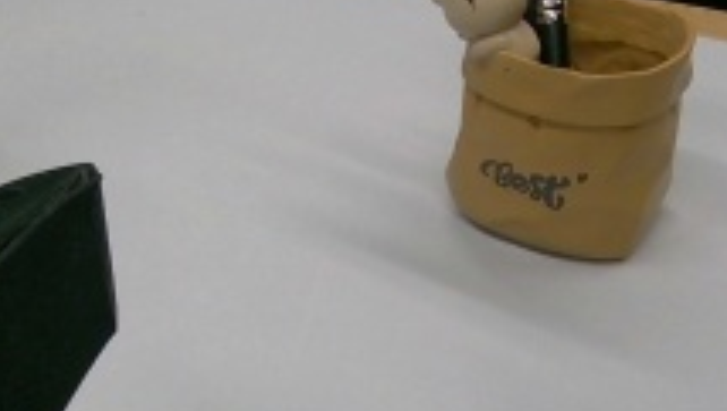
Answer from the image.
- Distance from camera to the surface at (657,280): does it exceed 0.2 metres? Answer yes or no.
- yes
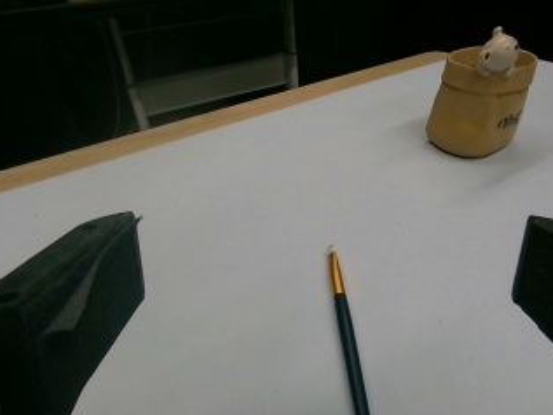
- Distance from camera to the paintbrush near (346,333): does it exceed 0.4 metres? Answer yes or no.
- no
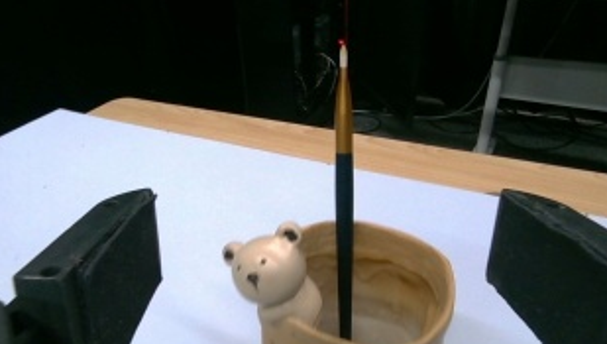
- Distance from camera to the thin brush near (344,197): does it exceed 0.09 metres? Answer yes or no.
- yes
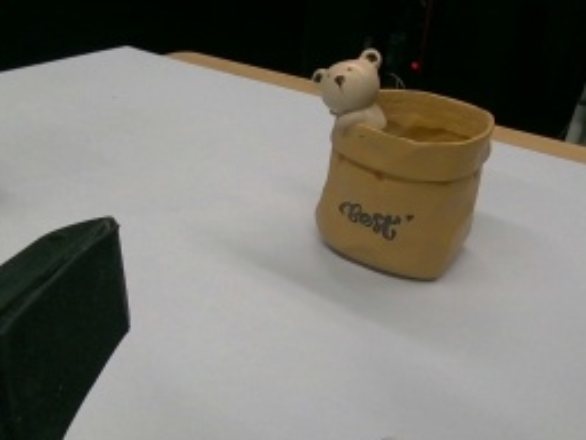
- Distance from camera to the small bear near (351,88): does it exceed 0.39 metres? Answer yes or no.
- no
